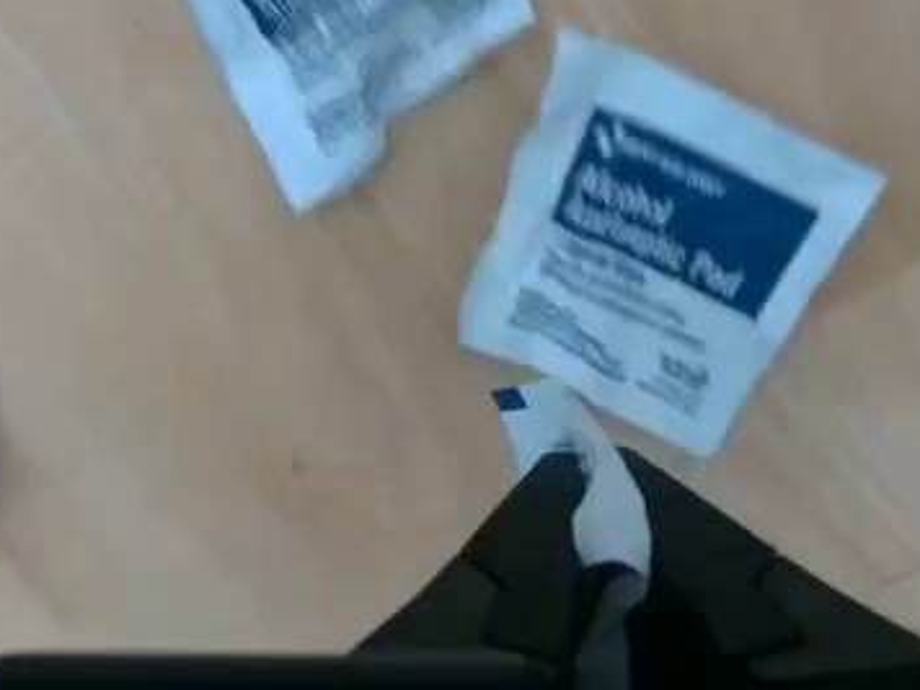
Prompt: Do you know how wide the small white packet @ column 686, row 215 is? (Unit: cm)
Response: 4.7 centimetres.

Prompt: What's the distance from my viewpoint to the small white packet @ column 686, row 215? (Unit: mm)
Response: 121 millimetres.

